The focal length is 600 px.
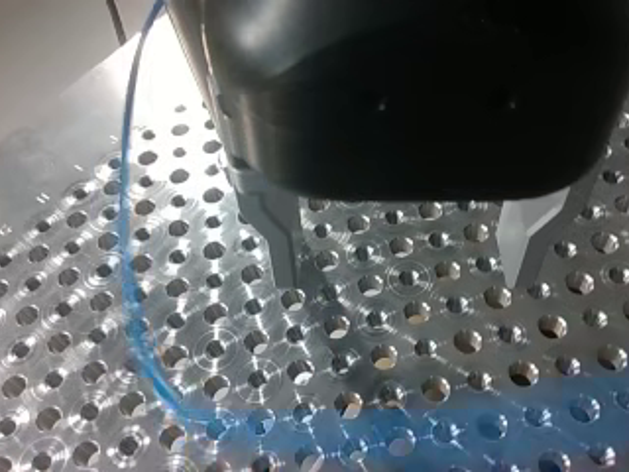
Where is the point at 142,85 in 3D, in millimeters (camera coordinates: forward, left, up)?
(301, 83, 73)

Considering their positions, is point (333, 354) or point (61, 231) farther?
point (61, 231)

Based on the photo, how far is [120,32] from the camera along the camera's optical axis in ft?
1.148

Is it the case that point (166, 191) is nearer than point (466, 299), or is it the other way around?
point (466, 299)

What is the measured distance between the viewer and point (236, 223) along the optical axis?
24.1 cm

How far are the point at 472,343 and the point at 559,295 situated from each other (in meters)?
0.035

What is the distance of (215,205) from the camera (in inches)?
9.78

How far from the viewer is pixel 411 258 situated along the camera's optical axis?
0.218m

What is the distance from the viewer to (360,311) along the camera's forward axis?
20.8cm

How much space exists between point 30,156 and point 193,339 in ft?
0.433

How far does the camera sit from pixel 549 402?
0.179m

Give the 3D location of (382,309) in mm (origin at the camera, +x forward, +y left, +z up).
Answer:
(207, -24, -26)

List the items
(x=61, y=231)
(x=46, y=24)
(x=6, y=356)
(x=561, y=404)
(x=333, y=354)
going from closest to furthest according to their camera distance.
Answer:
(x=561, y=404) → (x=333, y=354) → (x=6, y=356) → (x=61, y=231) → (x=46, y=24)

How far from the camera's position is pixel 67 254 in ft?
0.804

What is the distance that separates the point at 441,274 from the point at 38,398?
0.477 feet

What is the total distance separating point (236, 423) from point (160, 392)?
0.098 ft

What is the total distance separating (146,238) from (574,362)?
0.166 m

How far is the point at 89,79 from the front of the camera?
31.0 cm

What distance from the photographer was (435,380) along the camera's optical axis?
0.621 ft

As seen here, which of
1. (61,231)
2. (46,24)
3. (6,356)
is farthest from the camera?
(46,24)

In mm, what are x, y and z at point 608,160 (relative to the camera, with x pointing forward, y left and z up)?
(229, -115, 30)

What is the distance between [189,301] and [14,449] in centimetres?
7.2

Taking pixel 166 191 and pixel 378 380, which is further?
pixel 166 191
